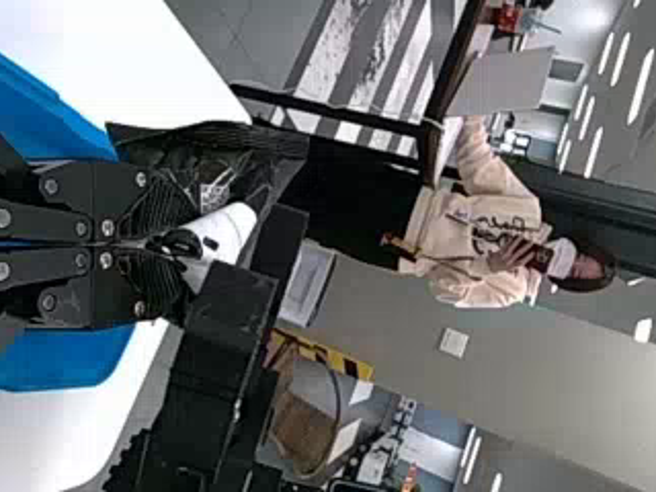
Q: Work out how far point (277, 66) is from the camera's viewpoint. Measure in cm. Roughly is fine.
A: ~217 centimetres
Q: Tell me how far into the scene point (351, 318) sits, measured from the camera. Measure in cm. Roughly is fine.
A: ~253 centimetres
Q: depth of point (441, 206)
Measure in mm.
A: ~1622 millimetres
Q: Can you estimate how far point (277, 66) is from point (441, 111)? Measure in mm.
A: ~1190 millimetres
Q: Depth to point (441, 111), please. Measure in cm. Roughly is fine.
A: ~125 centimetres
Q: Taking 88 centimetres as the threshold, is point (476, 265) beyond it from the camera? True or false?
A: true
